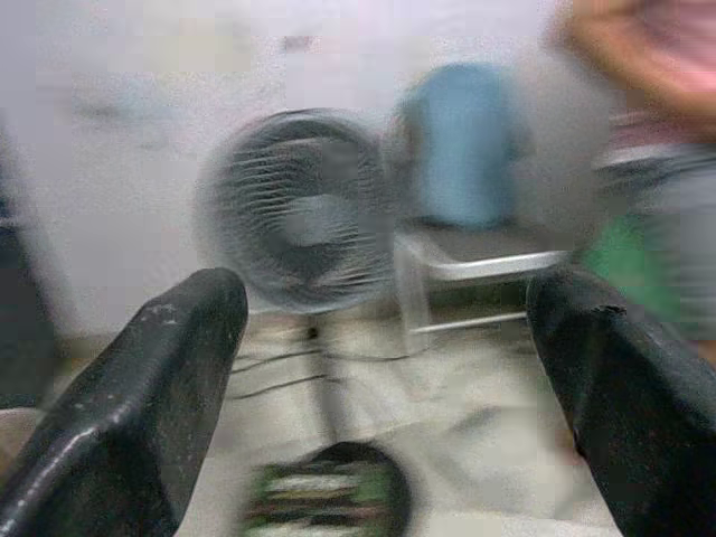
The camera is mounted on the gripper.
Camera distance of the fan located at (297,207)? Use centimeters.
Roughly 56.0 cm
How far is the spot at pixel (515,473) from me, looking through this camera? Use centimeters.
Roughly 96.8 cm
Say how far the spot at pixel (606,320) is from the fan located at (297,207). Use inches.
Roughly 20.0 in
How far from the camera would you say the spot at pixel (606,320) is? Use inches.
Roughly 2.8 in
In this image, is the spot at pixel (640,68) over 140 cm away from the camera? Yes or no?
No
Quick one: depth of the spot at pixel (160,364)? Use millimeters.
Roughly 62 mm
